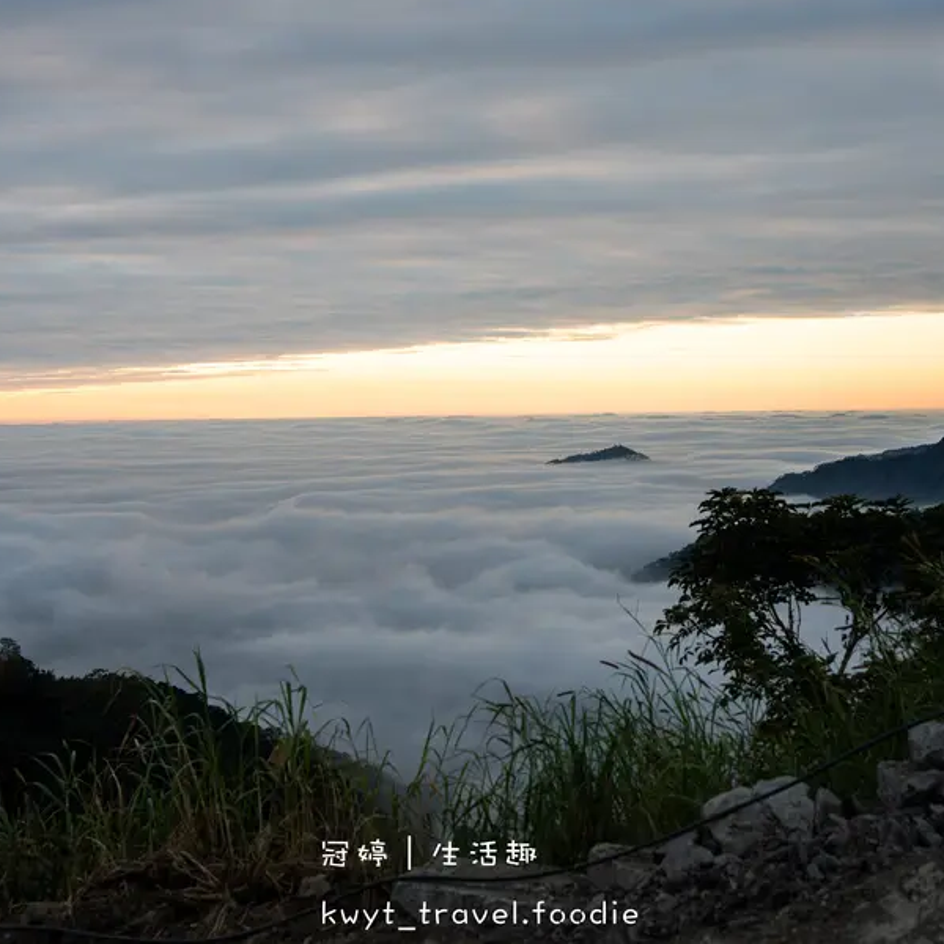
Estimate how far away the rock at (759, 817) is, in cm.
400.8
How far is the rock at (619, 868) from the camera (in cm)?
404.7
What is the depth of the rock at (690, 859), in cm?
392.0
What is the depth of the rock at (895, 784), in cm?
396.4
